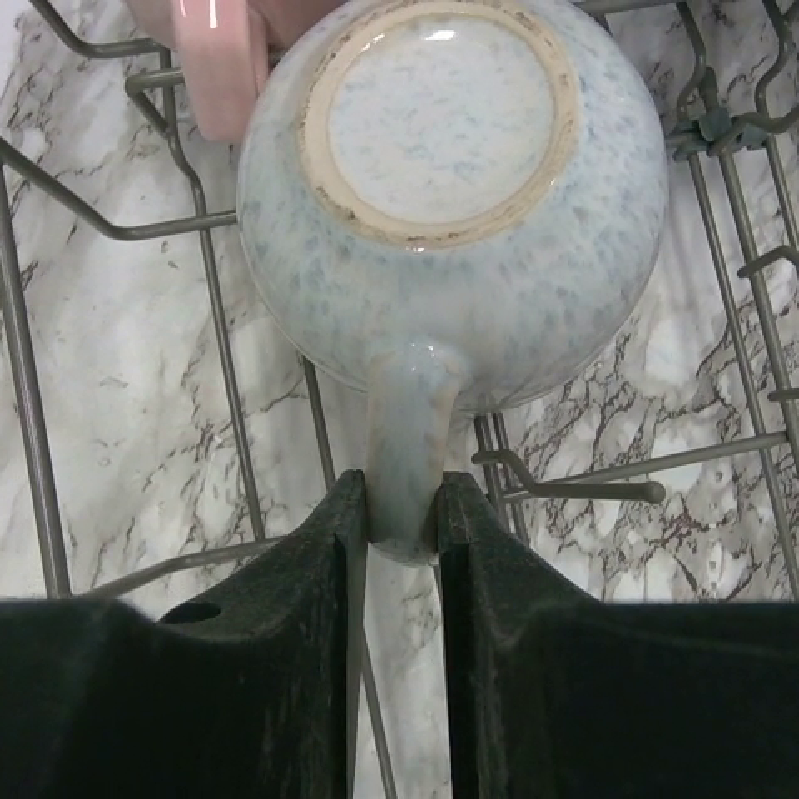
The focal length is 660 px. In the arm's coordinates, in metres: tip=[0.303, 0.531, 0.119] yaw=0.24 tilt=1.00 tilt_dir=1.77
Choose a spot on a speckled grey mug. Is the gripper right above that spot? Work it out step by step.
Speckled grey mug: pixel (453, 165)
Where the gripper would land: (405, 482)
Offset right in the picture ~ 0.008 m
Offset up in the picture ~ 0.058 m
Picture right, in the arm's axes = (cos(yaw), sin(yaw)) = (cos(0.24), sin(0.24)) = (0.971, 0.238)
Picture up, in the arm's axes = (-sin(yaw), cos(yaw)) = (-0.238, 0.971)
Move = offset right * picture right + offset up * picture up = 0.008 * (0.971, 0.238) + 0.058 * (-0.238, 0.971) = (-0.006, 0.058) m
New position = tip + move = (0.303, 0.531) + (-0.006, 0.058) = (0.297, 0.589) m
Length of the move = sqrt((-0.006)**2 + 0.058**2) = 0.058 m
Lined up (within 0.02 m)? 0.058 >= 0.02, so no
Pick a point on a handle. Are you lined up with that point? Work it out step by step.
Handle: pixel (416, 382)
Where the gripper would land: (405, 482)
Offset right in the picture ~ 0.001 m
Offset up in the picture ~ 0.018 m
Picture right, in the arm's axes = (cos(yaw), sin(yaw)) = (cos(0.24), sin(0.24)) = (0.971, 0.238)
Picture up, in the arm's axes = (-sin(yaw), cos(yaw)) = (-0.238, 0.971)
Move = offset right * picture right + offset up * picture up = 0.001 * (0.971, 0.238) + 0.018 * (-0.238, 0.971) = (-0.003, 0.018) m
New position = tip + move = (0.303, 0.531) + (-0.003, 0.018) = (0.300, 0.549) m
Length of the move = sqrt((-0.003)**2 + 0.018**2) = 0.018 m
Lined up (within 0.02 m)? 0.018 < 0.02, so yes
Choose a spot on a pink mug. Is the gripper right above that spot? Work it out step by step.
Pink mug: pixel (223, 40)
Where the gripper would land: (405, 482)
Offset right in the picture ~ -0.042 m
Offset up in the picture ~ 0.102 m
Picture right, in the arm's axes = (cos(yaw), sin(yaw)) = (cos(0.24), sin(0.24)) = (0.971, 0.238)
Picture up, in the arm's axes = (-sin(yaw), cos(yaw)) = (-0.238, 0.971)
Move = offset right * picture right + offset up * picture up = -0.042 * (0.971, 0.238) + 0.102 * (-0.238, 0.971) = (-0.065, 0.089) m
New position = tip + move = (0.303, 0.531) + (-0.065, 0.089) = (0.238, 0.620) m
Length of the move = sqrt((-0.065)**2 + 0.089**2) = 0.110 m
Lined up (within 0.02 m)? 0.110 >= 0.02, so no
